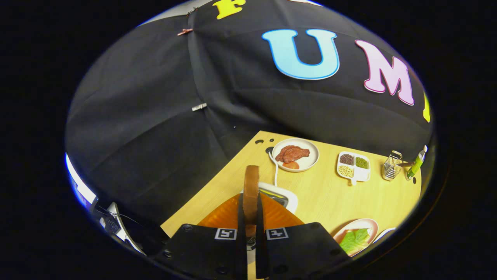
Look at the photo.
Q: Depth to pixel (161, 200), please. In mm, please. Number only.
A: 589
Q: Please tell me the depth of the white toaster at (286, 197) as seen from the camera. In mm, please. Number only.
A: 227
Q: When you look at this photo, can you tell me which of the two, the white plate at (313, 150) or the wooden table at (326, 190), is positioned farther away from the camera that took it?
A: white plate
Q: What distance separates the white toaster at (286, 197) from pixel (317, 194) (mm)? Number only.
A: 225
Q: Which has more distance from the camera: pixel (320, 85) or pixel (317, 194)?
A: pixel (320, 85)
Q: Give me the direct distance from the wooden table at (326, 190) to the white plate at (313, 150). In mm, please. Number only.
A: 234
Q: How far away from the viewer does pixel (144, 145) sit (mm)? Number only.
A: 492
